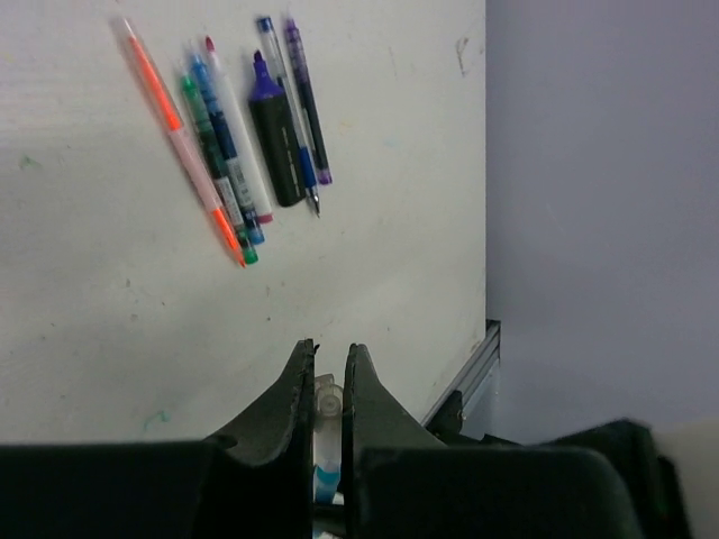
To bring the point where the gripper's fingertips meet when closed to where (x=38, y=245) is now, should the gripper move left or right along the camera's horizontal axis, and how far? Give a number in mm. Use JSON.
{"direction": "left", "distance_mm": 136}

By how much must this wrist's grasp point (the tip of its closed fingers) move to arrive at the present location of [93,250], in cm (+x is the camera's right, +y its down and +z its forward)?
(-12.4, -3.5, 6.2)

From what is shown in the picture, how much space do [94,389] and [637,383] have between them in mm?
750

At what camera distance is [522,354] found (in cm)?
78.7

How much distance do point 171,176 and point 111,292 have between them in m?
0.069

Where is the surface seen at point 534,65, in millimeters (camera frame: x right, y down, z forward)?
(237, -294, 615)

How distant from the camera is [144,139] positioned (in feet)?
0.734

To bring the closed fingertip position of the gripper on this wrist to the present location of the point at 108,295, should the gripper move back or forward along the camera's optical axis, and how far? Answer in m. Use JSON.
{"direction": "forward", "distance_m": 0.070}

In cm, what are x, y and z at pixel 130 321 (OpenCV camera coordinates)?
(-12.4, 2.6, 23.0)

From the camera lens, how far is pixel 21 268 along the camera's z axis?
186 mm

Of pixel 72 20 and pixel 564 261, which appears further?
pixel 564 261

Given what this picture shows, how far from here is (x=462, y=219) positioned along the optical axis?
60.5 centimetres

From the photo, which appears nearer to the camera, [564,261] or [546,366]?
[564,261]

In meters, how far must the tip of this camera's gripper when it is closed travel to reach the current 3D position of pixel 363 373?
0.042

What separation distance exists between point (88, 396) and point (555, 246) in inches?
25.63

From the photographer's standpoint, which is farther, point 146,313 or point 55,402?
point 146,313

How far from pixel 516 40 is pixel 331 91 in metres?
0.410

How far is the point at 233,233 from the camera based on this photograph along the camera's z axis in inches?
10.64

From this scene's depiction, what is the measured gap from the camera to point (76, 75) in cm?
19.5

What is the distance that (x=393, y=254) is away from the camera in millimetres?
456

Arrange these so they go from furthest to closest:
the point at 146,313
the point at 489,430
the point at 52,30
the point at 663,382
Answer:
the point at 489,430
the point at 663,382
the point at 146,313
the point at 52,30

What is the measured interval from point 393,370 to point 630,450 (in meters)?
0.348

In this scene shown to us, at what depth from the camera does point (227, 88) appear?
0.818 feet

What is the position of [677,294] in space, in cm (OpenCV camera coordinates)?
(44.5, 3.1, 61.8)

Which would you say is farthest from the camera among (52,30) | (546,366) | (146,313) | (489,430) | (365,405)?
(489,430)

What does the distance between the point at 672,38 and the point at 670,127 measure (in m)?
0.104

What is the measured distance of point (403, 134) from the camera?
0.444m
